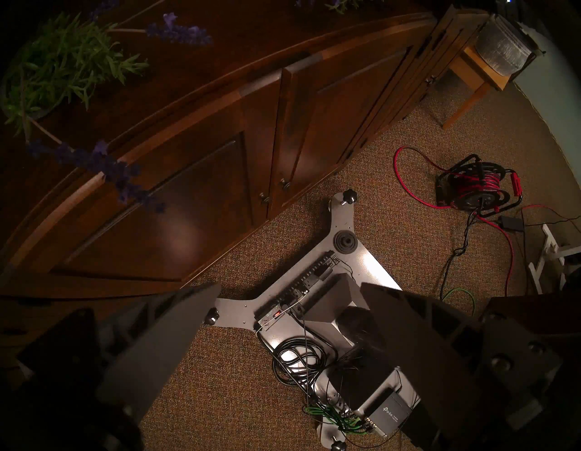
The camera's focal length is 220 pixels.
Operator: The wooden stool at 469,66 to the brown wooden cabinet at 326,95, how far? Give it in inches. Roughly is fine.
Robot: 46
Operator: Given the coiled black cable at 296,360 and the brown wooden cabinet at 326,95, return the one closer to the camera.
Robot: brown wooden cabinet
